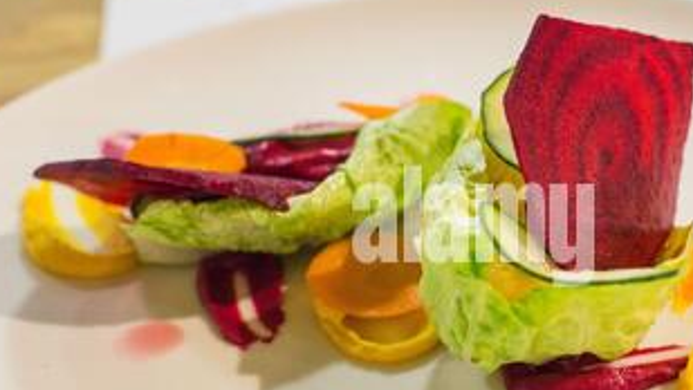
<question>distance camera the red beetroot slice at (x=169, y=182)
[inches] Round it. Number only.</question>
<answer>18</answer>
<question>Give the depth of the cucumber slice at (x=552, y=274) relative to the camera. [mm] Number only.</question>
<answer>400</answer>
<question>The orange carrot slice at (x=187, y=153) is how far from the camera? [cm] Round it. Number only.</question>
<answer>50</answer>
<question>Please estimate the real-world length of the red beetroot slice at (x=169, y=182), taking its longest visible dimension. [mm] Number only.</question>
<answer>75</answer>
